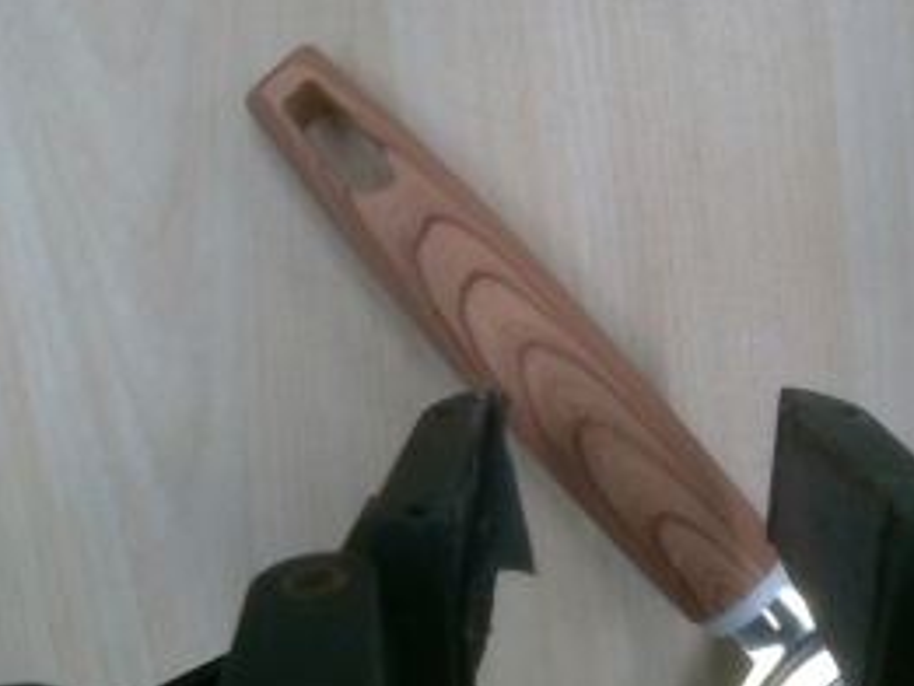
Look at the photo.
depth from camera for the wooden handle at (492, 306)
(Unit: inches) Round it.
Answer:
5 inches.
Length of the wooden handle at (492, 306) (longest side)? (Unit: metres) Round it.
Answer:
0.12 metres.
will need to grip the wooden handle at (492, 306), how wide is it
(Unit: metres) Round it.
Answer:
0.02 metres.
